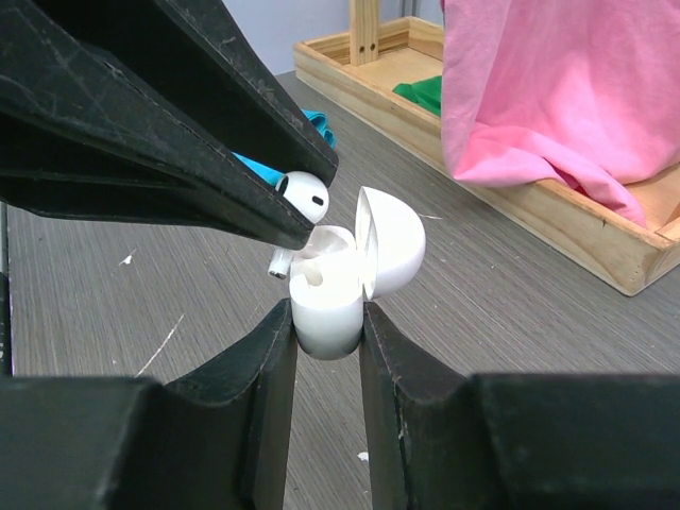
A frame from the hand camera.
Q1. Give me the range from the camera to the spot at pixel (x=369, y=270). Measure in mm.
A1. I'd estimate 113 mm.

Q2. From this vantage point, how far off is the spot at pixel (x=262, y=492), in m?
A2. Its depth is about 0.079 m.

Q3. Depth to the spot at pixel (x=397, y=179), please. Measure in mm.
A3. Its depth is about 462 mm.

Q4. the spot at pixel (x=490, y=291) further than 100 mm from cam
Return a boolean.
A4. True

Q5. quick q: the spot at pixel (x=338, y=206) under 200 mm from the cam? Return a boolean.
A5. False

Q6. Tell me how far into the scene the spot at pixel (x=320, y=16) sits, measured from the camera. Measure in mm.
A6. About 708 mm from the camera.

